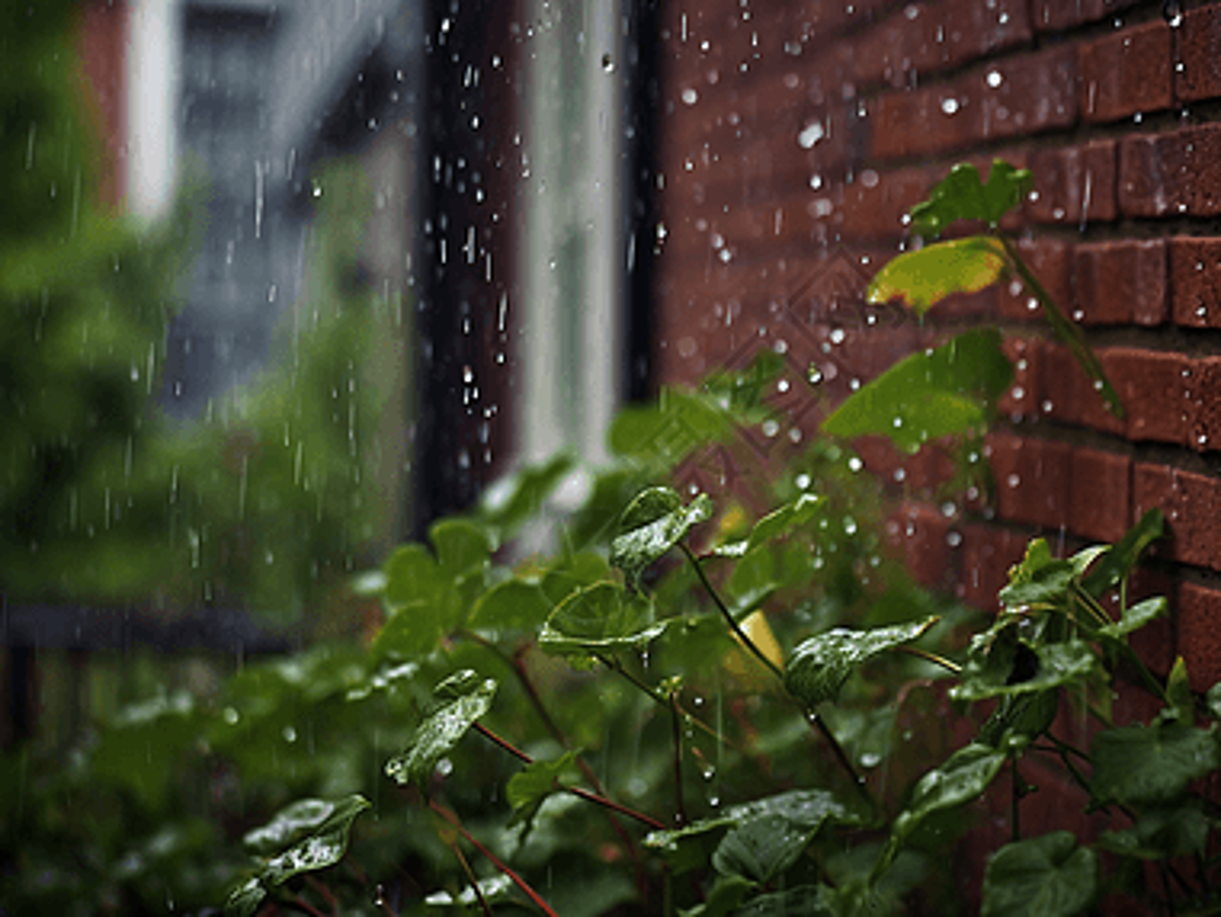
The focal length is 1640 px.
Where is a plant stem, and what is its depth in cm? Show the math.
Pixel: (780, 674)
Opposite edges: (681, 546), (873, 806)
Span in pixels = sqrt((873 - 681)^2 + (806 - 546)^2) = 323 px
Real span ≈ 23.7 cm
Depth = focal length * real span / span in pixels = 1640 * 23.7 / 323 = 120.3 cm
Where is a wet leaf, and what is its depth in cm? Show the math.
Pixel: (927, 395)
Opposite edges: (831, 434), (1011, 363)
Span in pixels = sqrt((1011 - 831)^2 + (434 - 363)^2) = 193 px
Real span ≈ 15.5 cm
Depth = focal length * real span / span in pixels = 1640 * 15.5 / 193 = 131.7 cm
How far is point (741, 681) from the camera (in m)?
1.443
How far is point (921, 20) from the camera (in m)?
1.630
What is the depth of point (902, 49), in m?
1.670
